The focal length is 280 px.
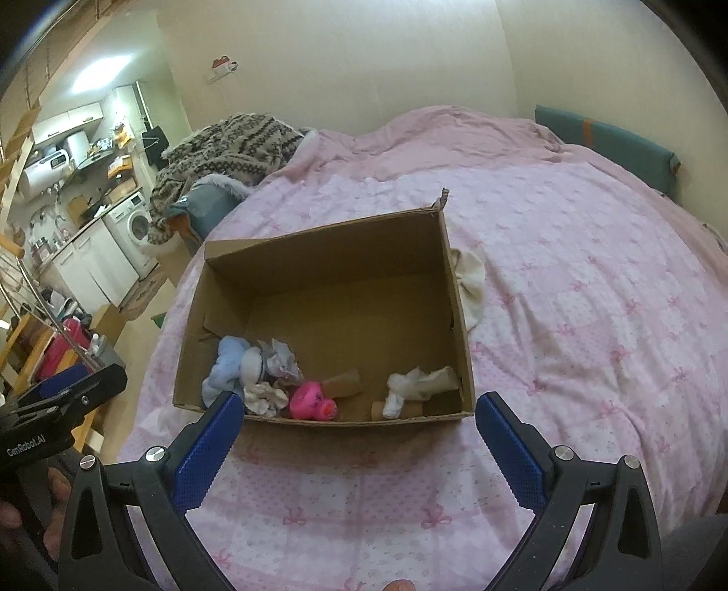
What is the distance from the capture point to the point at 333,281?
1.164 feet

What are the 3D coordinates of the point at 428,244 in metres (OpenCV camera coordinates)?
(0.070, -0.075, 0.282)

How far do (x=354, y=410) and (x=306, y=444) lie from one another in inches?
2.46

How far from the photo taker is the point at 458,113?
3.660 feet

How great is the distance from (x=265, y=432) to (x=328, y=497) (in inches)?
4.22

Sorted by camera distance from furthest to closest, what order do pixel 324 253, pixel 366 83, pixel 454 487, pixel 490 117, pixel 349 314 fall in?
1. pixel 366 83
2. pixel 490 117
3. pixel 349 314
4. pixel 324 253
5. pixel 454 487

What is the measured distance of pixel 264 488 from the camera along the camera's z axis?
0.234 m

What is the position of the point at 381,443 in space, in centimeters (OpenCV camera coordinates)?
(1.9, 12.3, 24.9)

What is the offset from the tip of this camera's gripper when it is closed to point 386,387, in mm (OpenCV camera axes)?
(24, 39, 155)

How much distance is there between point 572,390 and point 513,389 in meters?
0.069

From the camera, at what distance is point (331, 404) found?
27.2 cm

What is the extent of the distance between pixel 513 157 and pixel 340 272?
0.986 metres

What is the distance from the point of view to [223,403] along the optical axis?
0.306ft

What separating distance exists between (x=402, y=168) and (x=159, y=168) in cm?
297.6

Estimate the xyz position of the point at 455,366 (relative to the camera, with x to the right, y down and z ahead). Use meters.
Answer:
(0.096, 0.053, 0.274)

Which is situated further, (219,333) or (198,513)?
(219,333)

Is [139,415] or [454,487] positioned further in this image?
[139,415]

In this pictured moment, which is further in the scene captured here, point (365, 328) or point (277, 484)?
point (365, 328)

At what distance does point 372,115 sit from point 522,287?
1538 millimetres

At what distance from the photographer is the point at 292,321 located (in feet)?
1.168

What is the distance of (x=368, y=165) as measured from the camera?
1032 mm

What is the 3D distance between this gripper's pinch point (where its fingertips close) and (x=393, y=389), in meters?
0.137

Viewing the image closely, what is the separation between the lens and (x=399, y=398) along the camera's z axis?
0.839ft

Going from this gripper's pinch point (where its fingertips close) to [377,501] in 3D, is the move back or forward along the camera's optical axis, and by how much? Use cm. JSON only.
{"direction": "forward", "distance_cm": 7.7}

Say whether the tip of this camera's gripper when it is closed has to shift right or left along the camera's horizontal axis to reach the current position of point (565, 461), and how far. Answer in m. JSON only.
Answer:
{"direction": "right", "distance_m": 0.057}

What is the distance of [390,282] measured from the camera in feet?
1.116

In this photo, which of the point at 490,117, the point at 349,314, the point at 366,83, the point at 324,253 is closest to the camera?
the point at 324,253
